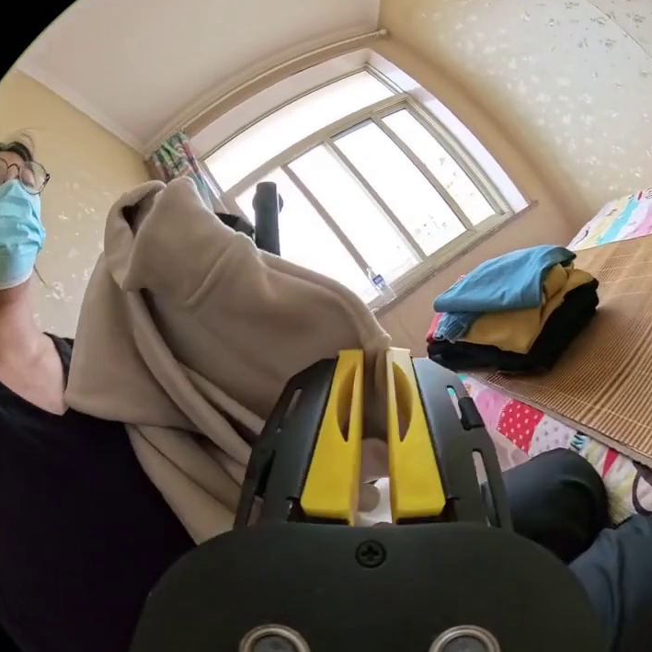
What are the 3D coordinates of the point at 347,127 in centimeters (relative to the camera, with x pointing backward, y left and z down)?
(-181.6, -10.4, -165.2)

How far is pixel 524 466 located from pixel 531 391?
26.6cm

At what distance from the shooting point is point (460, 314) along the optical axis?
0.556 metres

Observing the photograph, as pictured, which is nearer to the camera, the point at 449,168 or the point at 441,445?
the point at 441,445

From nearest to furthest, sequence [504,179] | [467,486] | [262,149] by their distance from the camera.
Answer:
[467,486], [504,179], [262,149]

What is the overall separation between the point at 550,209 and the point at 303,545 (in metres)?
2.301

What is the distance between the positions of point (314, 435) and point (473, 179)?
2320 mm

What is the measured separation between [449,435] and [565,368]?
0.553 meters

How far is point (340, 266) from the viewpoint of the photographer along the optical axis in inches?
71.22

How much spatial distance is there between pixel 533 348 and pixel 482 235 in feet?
4.726

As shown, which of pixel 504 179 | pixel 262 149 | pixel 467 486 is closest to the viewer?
pixel 467 486

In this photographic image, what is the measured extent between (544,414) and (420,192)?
74.00 inches

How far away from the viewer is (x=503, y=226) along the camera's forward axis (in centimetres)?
145.7

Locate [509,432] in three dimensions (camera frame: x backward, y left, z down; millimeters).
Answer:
(-397, -363, 208)

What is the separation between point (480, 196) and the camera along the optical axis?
5.555 ft

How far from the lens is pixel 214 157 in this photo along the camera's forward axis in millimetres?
2002

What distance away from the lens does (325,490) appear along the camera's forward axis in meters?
0.059

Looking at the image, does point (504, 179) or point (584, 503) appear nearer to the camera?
point (584, 503)

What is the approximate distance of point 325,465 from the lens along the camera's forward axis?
6.6cm

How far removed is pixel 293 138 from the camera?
191.3cm

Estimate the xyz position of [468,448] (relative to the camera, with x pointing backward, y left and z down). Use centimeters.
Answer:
(-6.2, -4.1, 3.5)

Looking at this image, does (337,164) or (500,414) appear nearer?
(500,414)

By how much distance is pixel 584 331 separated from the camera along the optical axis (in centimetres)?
41.0
